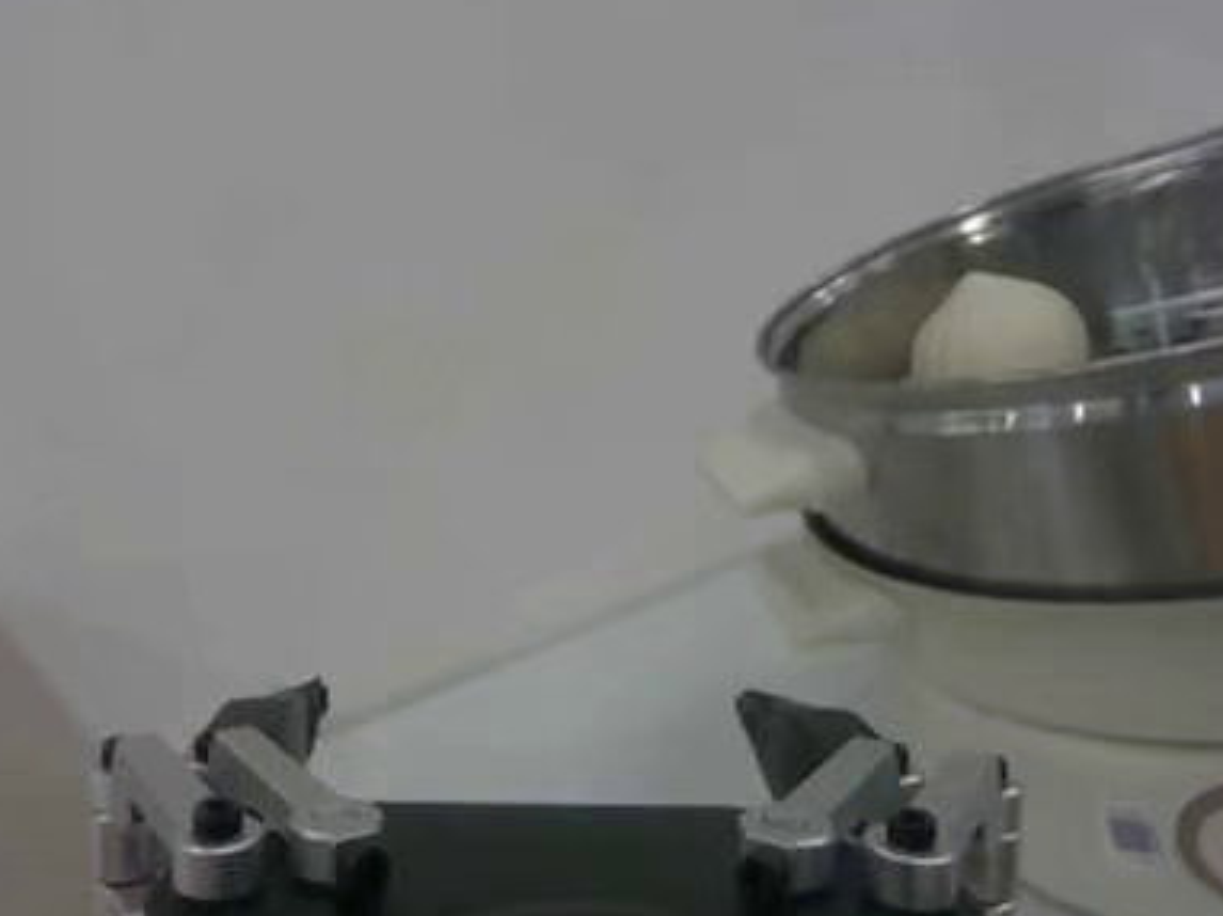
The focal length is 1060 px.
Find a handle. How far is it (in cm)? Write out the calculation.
Position in the image: (779, 466)
Opposite edges: (730, 502), (831, 434)
Span in the image = sqrt((831 - 730)^2 + (502 - 434)^2) = 122 px
Real span ≈ 4.5 cm
Distance = focal length * real span / span in the image = 1060 * 4.5 / 122 = 39.1 cm
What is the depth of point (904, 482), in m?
0.357
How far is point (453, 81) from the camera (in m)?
0.662
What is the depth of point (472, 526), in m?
0.733
